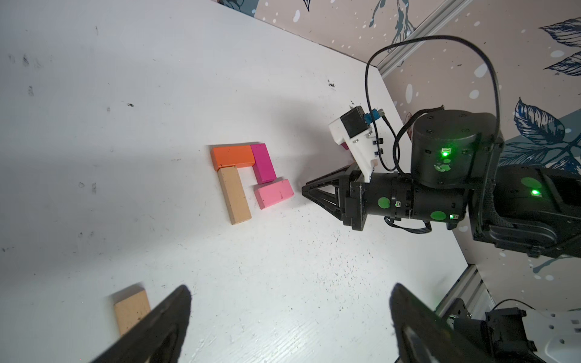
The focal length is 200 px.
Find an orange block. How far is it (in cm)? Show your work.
Pixel: (237, 156)
Edges: (212, 159), (253, 154)
Span in pixels = sqrt((253 - 212)^2 + (159 - 154)^2) = 41 px
True span: about 6.2 cm
Distance = focal length * true span / span in pixels = 200 * 6.2 / 41 = 30.2 cm
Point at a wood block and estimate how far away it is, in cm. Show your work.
Pixel: (239, 210)
Edges: (226, 167), (242, 222)
Span in pixels = sqrt((242 - 226)^2 + (222 - 167)^2) = 57 px
True span: about 7.5 cm
Distance = focal length * true span / span in pixels = 200 * 7.5 / 57 = 26.3 cm
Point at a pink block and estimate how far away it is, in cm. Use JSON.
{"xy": [271, 194], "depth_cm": 31.3}
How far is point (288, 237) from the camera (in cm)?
32.0
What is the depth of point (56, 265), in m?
0.18
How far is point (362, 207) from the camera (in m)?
0.27
